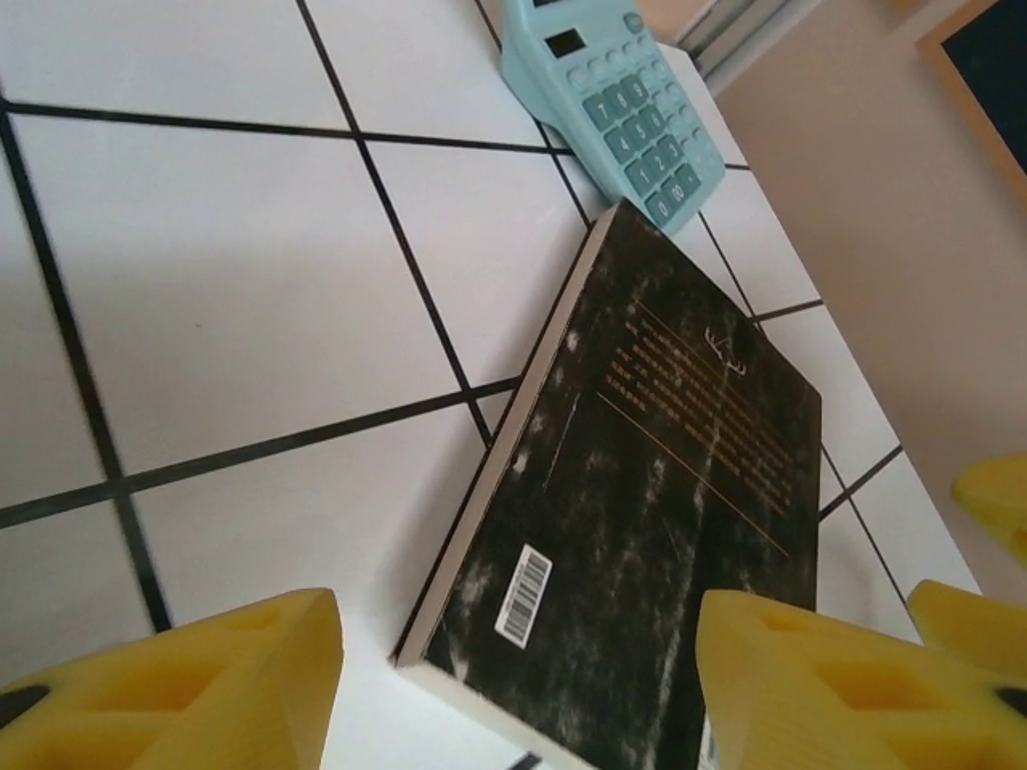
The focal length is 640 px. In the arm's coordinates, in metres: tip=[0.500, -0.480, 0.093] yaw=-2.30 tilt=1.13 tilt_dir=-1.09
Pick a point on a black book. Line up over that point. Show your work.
Black book: pixel (658, 514)
Going straight down, the gripper lands at: (326, 674)
Offset right in the picture ≈ 0.098 m
Offset up in the picture ≈ 0.054 m
Picture right, in the arm's axes = (cos(yaw), sin(yaw)) = (cos(-2.30), sin(-2.30)) = (-0.666, -0.746)
Picture up, in the arm's axes = (-sin(yaw), cos(yaw)) = (0.746, -0.666)
Move = offset right × picture right + offset up × picture up = 0.098 × (-0.666, -0.746) + 0.054 × (0.746, -0.666) = (-0.025, -0.109) m
New position = tip + move = (0.500, -0.480) + (-0.025, -0.109) = (0.475, -0.589) m
Distance to move = √((-0.025)² + (-0.109)²) = 0.112 m
Lined up before moving (within 0.02 m)? 0.112 ≥ 0.02, so no
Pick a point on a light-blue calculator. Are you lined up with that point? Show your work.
Light-blue calculator: pixel (618, 97)
Going straight down, the gripper lands at: (326, 674)
Offset right in the picture ≈ 0.089 m
Offset up in the picture ≈ 0.251 m
Picture right, in the arm's axes = (cos(yaw), sin(yaw)) = (cos(-2.30), sin(-2.30)) = (-0.666, -0.746)
Picture up, in the arm's axes = (-sin(yaw), cos(yaw)) = (0.746, -0.666)
Move = offset right × picture right + offset up × picture up = 0.089 × (-0.666, -0.746) + 0.251 × (0.746, -0.666) = (0.128, -0.234) m
New position = tip + move = (0.500, -0.480) + (0.128, -0.234) = (0.628, -0.714) m
Distance to move = √(0.128² + (-0.234)²) = 0.267 m
Lined up (within 0.02 m)? 0.267 ≥ 0.02, so no
